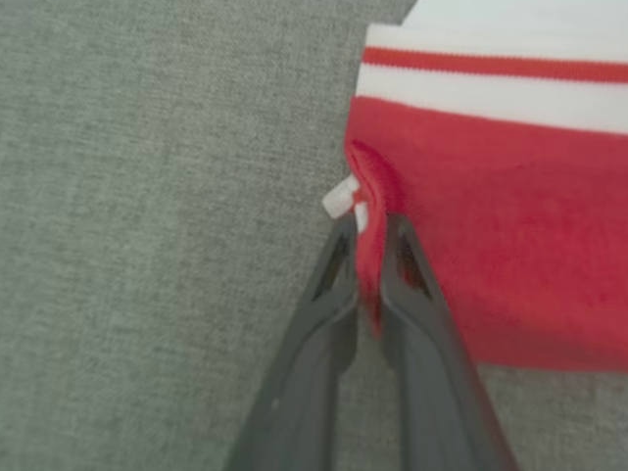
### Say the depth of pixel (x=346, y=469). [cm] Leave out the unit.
9.2

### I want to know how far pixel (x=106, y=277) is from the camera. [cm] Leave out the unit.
10.4

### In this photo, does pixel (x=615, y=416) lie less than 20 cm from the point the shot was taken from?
Yes

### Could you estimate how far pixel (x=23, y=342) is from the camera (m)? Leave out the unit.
0.104

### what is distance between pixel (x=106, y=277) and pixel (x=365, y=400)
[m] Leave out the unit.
0.058

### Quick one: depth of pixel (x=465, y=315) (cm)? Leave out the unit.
9.2

